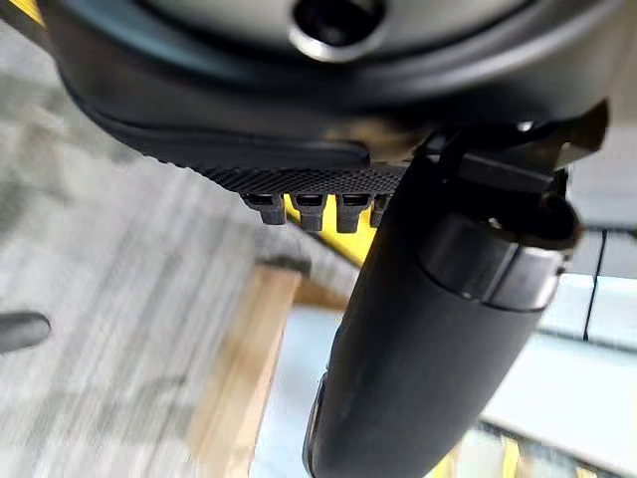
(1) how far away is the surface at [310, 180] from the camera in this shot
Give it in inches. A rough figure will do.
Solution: about 4 inches
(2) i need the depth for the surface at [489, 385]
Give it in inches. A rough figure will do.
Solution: about 2 inches
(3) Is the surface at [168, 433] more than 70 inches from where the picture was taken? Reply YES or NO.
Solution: NO
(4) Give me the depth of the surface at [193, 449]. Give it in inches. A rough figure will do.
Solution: about 30 inches
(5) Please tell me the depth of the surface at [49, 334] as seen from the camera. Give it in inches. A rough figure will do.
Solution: about 21 inches
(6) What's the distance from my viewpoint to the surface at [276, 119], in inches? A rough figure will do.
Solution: about 2 inches
